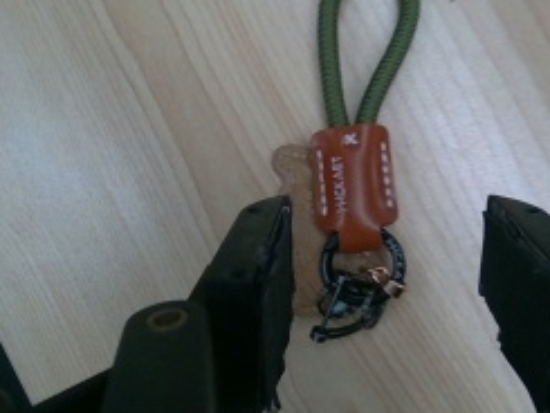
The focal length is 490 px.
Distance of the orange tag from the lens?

Around 15.3 centimetres

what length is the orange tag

Around 4.0 centimetres

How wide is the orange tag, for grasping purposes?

Around 2.5 centimetres

